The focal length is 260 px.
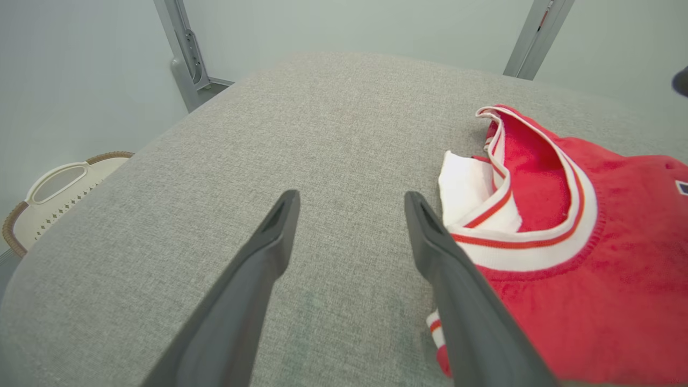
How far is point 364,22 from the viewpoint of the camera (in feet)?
2.22

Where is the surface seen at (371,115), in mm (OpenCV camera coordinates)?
(29, -70, 264)

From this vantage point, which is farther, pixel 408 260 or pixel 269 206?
pixel 269 206

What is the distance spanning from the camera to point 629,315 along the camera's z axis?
0.358 ft

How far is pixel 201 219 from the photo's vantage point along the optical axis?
0.589 ft

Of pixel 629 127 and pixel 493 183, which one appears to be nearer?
pixel 493 183

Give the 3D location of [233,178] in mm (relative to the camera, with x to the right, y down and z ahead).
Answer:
(-86, -5, 205)

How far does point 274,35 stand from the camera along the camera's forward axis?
0.79 m

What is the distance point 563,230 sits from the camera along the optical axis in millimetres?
132

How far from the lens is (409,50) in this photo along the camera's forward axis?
0.69 meters

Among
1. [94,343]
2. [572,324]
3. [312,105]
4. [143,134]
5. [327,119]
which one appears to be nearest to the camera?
[572,324]

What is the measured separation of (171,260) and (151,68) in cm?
64.1

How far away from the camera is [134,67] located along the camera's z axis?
1.830 feet

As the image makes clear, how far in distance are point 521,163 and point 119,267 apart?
27.9cm

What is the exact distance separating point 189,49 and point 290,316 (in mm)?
1055

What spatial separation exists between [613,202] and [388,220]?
0.441 feet

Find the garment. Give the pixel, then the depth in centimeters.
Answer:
(564, 269), 12.4 centimeters

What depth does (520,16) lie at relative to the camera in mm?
560
